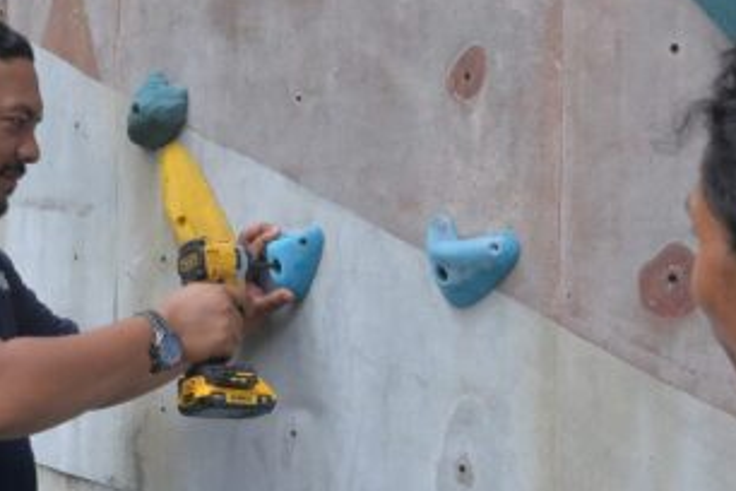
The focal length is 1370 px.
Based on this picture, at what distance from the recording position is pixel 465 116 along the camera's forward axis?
2.10 m

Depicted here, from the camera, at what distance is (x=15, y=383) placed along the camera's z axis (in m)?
2.03

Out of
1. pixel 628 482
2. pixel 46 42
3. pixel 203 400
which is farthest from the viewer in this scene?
pixel 46 42

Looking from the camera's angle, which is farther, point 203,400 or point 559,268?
point 203,400

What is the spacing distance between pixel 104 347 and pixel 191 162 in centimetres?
62

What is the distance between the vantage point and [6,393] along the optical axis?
2.03 meters

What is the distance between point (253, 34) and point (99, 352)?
705mm

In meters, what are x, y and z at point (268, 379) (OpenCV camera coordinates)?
(-0.18, 0.24, 2.47)

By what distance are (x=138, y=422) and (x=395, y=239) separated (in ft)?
2.98

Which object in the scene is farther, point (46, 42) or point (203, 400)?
point (46, 42)

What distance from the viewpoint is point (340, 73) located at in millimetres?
2320

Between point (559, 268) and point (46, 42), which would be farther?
point (46, 42)

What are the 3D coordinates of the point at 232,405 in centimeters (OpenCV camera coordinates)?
(-23, 27, 233)

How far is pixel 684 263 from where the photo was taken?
1799mm

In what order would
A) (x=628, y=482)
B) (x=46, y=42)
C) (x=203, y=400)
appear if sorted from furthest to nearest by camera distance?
(x=46, y=42) → (x=203, y=400) → (x=628, y=482)

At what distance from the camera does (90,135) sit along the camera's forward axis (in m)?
2.98

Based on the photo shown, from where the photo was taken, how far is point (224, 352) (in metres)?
2.30

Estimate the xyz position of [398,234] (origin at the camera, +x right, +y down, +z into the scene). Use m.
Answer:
(0.05, -0.02, 2.21)

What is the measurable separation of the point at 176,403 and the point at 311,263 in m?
0.52

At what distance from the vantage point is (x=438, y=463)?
2134 mm

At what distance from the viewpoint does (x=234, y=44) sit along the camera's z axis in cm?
255

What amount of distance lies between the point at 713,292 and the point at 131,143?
1.87m

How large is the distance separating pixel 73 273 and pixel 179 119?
0.58 m
